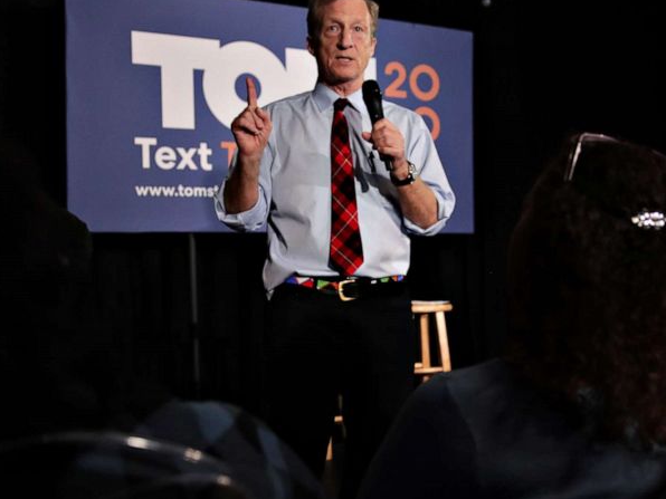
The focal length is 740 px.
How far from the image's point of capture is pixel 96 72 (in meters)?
3.50

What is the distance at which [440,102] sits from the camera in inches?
163

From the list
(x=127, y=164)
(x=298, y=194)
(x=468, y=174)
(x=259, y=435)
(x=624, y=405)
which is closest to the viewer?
(x=259, y=435)

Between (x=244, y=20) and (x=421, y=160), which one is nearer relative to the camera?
(x=421, y=160)

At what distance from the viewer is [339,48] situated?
2098mm

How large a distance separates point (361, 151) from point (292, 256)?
1.28 ft

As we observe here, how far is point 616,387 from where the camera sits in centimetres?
76

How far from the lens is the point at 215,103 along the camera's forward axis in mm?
3728

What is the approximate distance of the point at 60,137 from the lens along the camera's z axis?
366cm

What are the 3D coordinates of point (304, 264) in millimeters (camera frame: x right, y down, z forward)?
(-75, 39, 2020)

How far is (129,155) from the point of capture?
355cm

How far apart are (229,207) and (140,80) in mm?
1773

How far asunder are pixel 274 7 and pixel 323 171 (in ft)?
6.66

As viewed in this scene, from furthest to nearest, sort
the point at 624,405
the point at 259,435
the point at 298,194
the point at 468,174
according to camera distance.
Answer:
the point at 468,174 → the point at 298,194 → the point at 624,405 → the point at 259,435

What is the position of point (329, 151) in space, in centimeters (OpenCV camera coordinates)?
(-1, -28, 215)

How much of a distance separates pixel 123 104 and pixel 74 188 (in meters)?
0.45

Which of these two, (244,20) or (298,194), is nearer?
(298,194)

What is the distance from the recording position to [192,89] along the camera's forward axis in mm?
3684

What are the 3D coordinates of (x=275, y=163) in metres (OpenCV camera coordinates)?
(-0.16, -0.25, 2.15)

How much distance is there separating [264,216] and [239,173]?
172 millimetres

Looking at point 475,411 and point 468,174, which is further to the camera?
point 468,174

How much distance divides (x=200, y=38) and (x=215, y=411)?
3332 mm

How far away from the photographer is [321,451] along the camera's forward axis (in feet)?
6.52
